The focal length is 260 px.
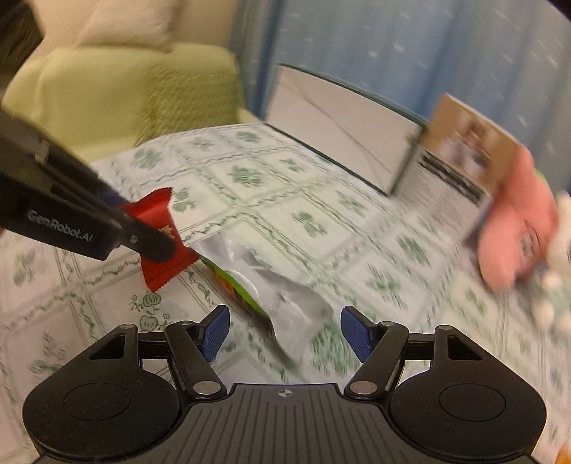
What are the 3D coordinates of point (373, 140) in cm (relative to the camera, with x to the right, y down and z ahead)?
(12.9, -15.4, 34.9)

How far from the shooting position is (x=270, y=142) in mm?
402

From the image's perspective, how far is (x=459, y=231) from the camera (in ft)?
1.072

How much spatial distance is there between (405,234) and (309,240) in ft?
0.455

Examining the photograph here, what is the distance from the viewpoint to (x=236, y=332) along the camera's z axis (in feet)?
0.538

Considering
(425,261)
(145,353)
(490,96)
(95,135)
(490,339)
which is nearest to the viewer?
(145,353)

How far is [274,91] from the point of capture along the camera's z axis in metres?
0.422

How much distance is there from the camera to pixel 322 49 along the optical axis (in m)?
0.772

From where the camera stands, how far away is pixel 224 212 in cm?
24.8

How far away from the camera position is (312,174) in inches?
14.02

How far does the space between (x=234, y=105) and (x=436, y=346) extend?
3.892 ft

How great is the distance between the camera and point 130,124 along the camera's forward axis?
0.907 meters

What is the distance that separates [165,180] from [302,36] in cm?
97.4

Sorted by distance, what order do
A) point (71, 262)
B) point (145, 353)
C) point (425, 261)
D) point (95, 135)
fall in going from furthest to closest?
point (95, 135) → point (425, 261) → point (71, 262) → point (145, 353)

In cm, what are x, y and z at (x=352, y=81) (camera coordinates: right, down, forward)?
(21.5, -52.1, 70.6)

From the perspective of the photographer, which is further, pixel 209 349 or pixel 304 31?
pixel 304 31

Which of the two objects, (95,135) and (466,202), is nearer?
(466,202)

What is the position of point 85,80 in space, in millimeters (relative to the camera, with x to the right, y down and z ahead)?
(-713, -599, 614)

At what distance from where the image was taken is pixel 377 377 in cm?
6.1

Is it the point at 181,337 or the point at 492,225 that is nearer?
the point at 181,337

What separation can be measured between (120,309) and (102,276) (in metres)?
0.033

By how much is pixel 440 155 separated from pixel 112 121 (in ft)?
3.661

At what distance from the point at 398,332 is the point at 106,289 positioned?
180mm
